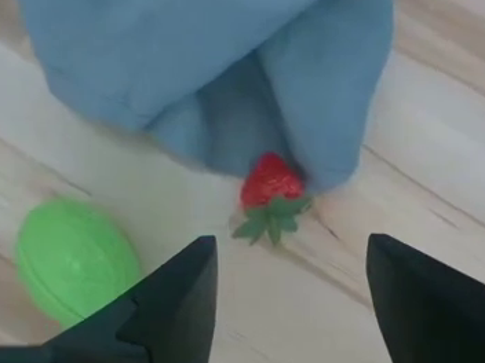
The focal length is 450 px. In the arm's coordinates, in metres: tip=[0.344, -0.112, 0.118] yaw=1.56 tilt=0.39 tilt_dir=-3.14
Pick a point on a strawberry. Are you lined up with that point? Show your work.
Strawberry: at (274, 200)
Spot straight below the gripper: (273, 220)
Offset right in the picture ~ 0.000 m
Offset up in the picture ~ 0.010 m
Picture right, in the arm's axes = (cos(yaw), sin(yaw)) = (cos(1.56), sin(1.56)) = (0.011, 1.000)
Picture up, in the arm's axes = (-sin(yaw), cos(yaw)) = (-1.000, 0.011)
Move = offset right * picture right + offset up * picture up = 0.000 * (0.011, 1.000) + 0.010 * (-1.000, 0.011) = (-0.010, 0.000) m
New position = tip + move = (0.344, -0.112) + (-0.010, 0.000) = (0.334, -0.112) m
Length of the move = sqrt((-0.010)**2 + 0.000**2) = 0.010 m
Lined up (within 0.02 m)? 0.010 < 0.02, so yes
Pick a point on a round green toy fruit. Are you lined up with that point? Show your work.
Round green toy fruit: at (79, 270)
Spot straight below the gripper: (273, 220)
Offset right in the picture ~ -0.087 m
Offset up in the picture ~ -0.021 m
Picture right, in the arm's axes = (cos(yaw), sin(yaw)) = (cos(1.56), sin(1.56)) = (0.011, 1.000)
Picture up, in the arm's axes = (-sin(yaw), cos(yaw)) = (-1.000, 0.011)
Move = offset right * picture right + offset up * picture up = -0.087 * (0.011, 1.000) + (-0.021) * (-1.000, 0.011) = (0.020, -0.087) m
New position = tip + move = (0.344, -0.112) + (0.020, -0.087) = (0.364, -0.199) m
Length of the move = sqrt(0.020**2 + (-0.087)**2) = 0.089 m
Lined up (within 0.02 m)? 0.089 >= 0.02, so no
